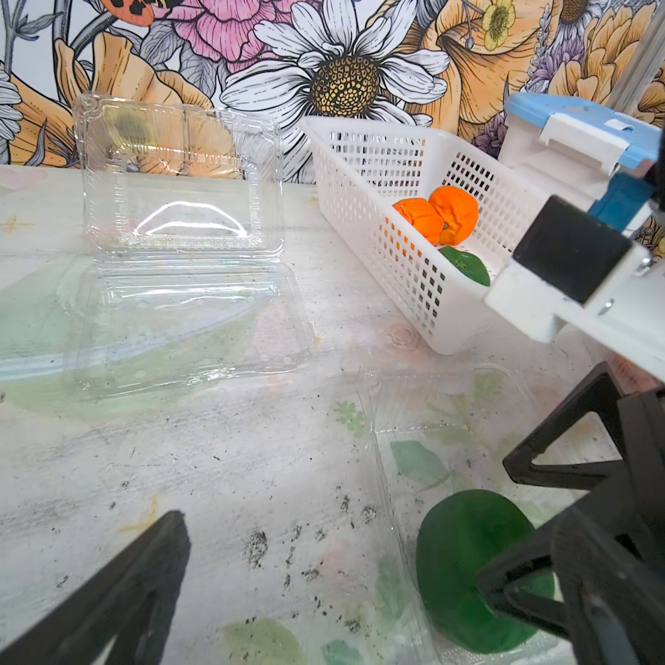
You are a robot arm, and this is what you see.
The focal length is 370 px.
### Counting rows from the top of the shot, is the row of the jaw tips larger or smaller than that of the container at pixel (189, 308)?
larger

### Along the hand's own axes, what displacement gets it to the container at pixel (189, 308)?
left: 15.8 centimeters, down: 4.6 centimeters, forward: 22.7 centimeters

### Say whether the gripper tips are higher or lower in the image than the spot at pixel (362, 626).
higher

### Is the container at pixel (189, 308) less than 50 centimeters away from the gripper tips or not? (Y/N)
Y

